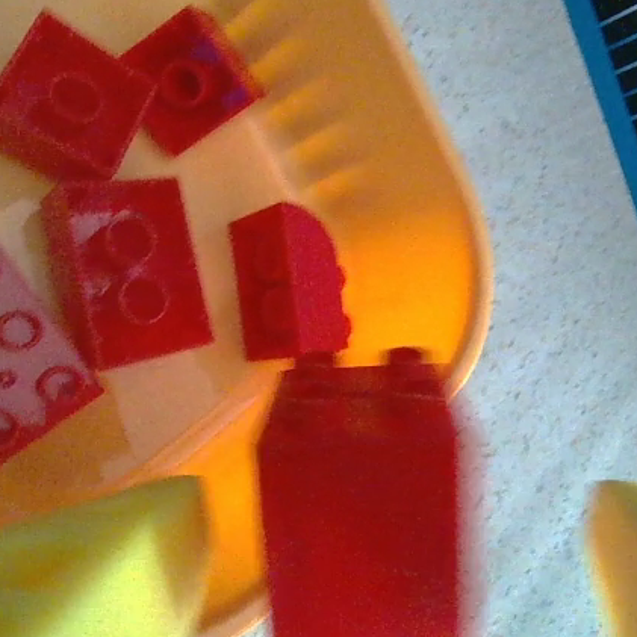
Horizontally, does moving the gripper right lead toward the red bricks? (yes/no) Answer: no
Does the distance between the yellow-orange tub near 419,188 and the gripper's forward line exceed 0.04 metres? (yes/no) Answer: no
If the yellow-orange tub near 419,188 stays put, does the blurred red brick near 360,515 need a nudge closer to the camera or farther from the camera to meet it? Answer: farther
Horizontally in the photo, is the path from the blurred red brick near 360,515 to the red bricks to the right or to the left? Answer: left
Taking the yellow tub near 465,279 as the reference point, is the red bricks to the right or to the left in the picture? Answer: left
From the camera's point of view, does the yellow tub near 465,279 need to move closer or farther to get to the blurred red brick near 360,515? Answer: closer
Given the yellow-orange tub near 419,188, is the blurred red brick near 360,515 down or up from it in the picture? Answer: down
